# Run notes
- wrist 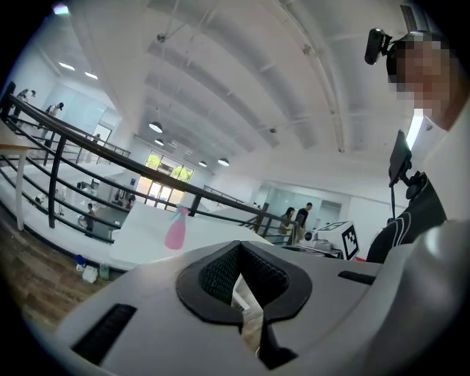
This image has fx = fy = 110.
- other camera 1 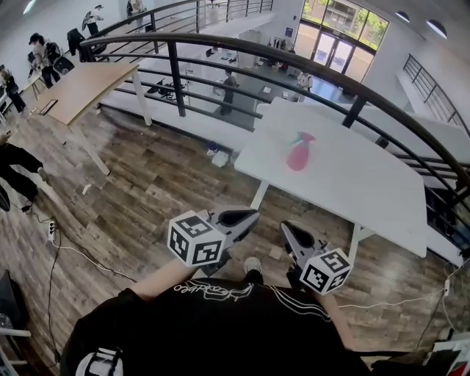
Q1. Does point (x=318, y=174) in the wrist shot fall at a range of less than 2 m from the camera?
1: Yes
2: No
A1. 2

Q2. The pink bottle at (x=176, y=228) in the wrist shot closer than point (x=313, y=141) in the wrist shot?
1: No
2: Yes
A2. 2

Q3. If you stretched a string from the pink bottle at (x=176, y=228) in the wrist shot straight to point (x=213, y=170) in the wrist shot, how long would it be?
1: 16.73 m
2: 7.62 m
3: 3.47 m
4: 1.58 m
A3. 2

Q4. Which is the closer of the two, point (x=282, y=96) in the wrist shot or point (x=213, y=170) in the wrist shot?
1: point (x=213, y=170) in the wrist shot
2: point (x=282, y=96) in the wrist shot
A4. 2

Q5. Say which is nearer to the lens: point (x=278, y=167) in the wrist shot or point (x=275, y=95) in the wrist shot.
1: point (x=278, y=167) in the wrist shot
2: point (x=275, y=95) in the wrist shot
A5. 2

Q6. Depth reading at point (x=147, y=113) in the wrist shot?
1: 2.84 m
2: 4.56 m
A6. 2

